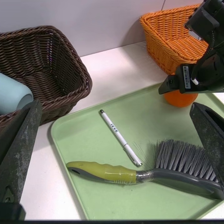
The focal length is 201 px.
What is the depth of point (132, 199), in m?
0.330
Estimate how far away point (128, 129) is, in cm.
40.7
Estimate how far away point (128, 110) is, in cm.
43.6
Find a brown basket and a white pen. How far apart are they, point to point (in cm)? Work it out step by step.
Brown basket: pixel (62, 62), depth ≈ 40.8 cm
White pen: pixel (121, 137), depth ≈ 38.6 cm
Difference in the image plane ≈ 19.1 cm
Depth difference = 40.8 − 38.6 = 2.2 cm
Straight-line distance = √(difference in the image plane² + depth difference²) = √(19.1² + 2.2²) = 19.2 cm
